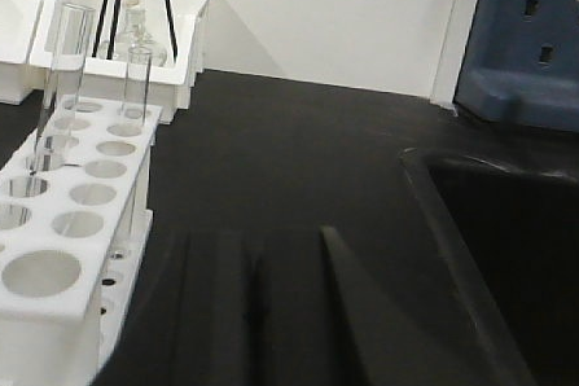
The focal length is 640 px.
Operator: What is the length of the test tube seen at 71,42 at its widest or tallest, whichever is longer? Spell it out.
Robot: Nine centimetres.
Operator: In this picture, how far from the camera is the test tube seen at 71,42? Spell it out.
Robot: Thirty-four centimetres.
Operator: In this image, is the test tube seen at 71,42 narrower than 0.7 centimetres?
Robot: No.
